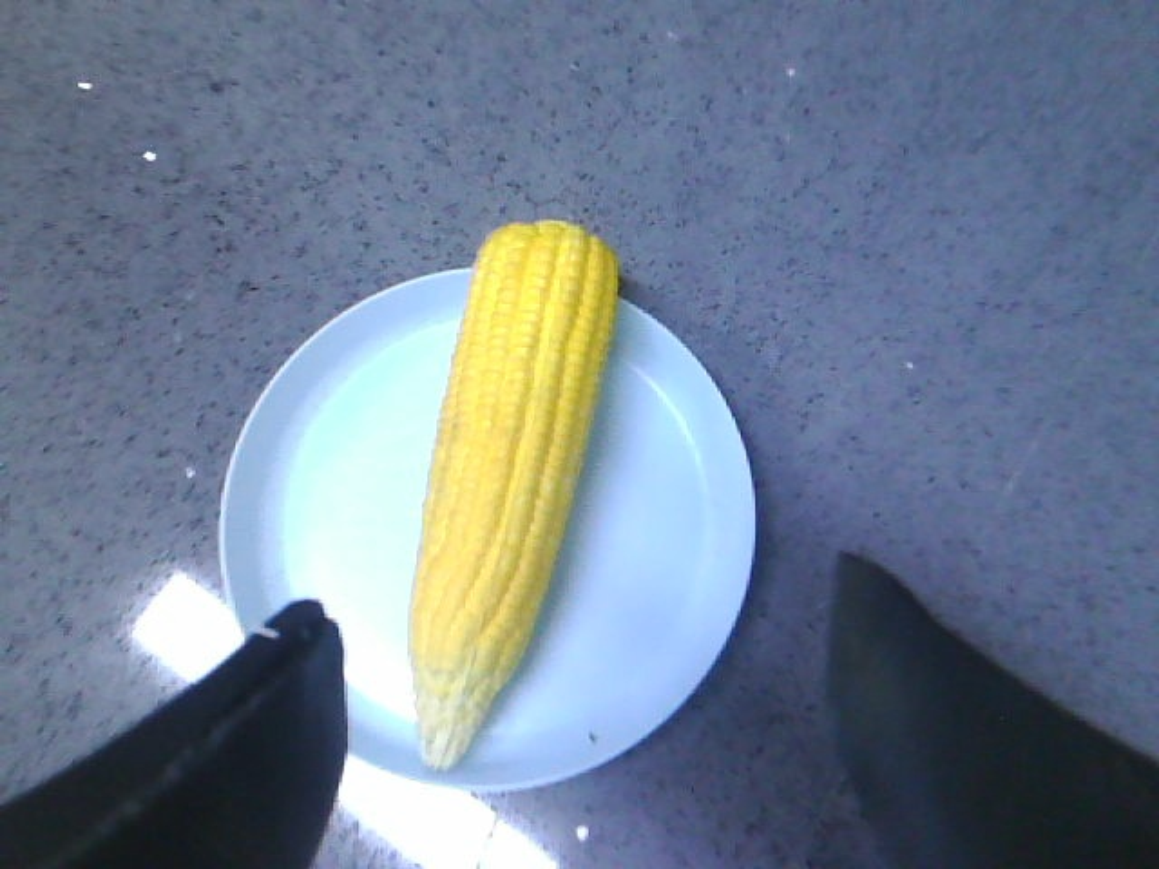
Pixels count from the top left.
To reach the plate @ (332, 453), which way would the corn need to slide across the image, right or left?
Left
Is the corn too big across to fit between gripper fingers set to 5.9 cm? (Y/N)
N
